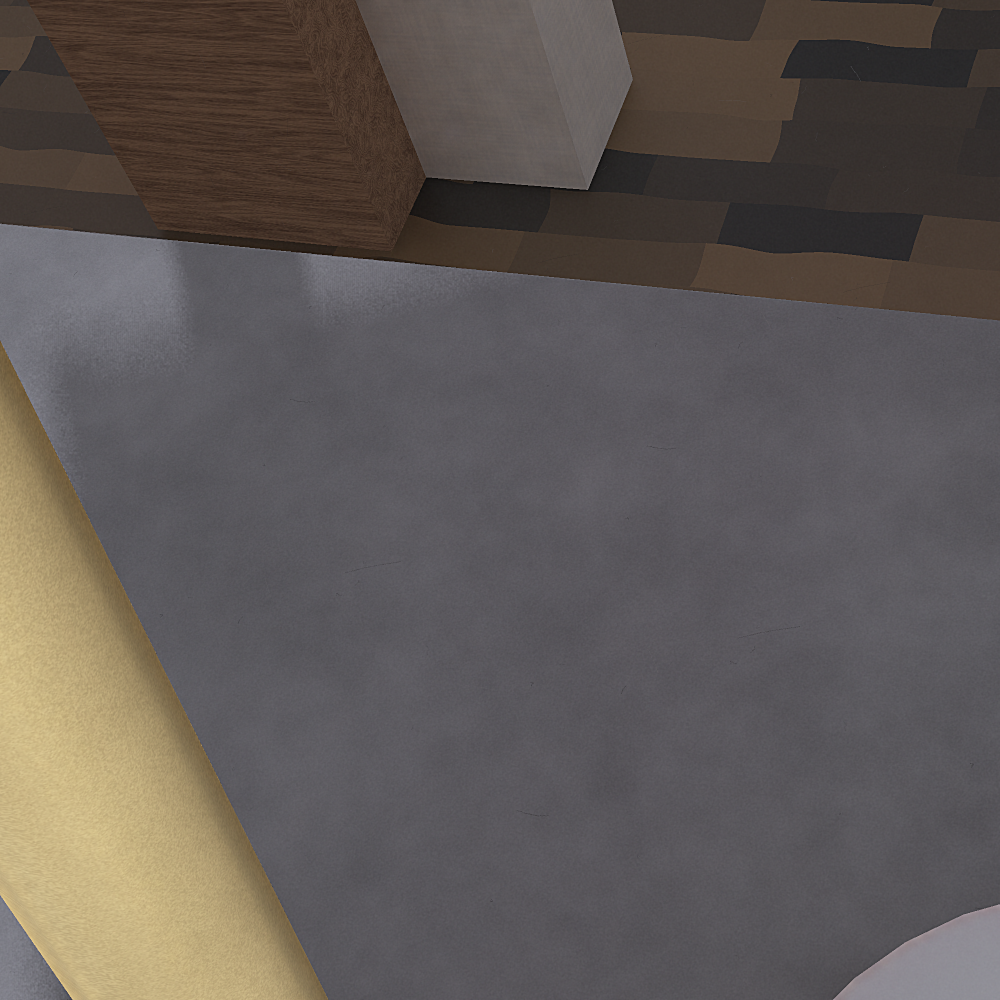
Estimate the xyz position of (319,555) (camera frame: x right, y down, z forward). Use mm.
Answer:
(-68, 21, 737)

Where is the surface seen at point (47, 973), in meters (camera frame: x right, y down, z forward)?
(-0.154, 0.161, 0.663)

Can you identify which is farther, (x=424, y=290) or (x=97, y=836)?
(x=424, y=290)

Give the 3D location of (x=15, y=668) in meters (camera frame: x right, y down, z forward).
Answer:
(-0.066, 0.023, 0.268)

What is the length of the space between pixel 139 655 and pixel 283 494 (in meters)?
0.47

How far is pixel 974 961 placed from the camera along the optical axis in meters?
0.57

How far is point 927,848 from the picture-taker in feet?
2.00

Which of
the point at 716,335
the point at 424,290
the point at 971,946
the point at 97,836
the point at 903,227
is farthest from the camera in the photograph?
the point at 903,227

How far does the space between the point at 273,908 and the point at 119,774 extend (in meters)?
0.07

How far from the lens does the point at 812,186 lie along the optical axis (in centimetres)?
198.3

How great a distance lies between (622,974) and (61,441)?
0.34 metres

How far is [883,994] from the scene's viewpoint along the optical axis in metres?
0.57

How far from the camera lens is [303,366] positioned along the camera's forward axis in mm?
795

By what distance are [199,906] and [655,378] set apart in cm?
45.3

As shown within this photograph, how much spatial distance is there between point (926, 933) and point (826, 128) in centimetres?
155.3

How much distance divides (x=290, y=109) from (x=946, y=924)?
58.64 inches

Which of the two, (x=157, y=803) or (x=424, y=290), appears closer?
(x=157, y=803)

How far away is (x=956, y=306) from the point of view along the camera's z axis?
185.0 cm

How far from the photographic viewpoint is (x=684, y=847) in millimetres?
631

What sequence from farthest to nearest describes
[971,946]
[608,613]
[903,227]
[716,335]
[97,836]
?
1. [903,227]
2. [716,335]
3. [608,613]
4. [971,946]
5. [97,836]

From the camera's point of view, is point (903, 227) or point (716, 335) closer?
point (716, 335)

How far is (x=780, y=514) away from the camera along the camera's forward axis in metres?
0.69

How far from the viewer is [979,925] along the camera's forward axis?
0.57 m
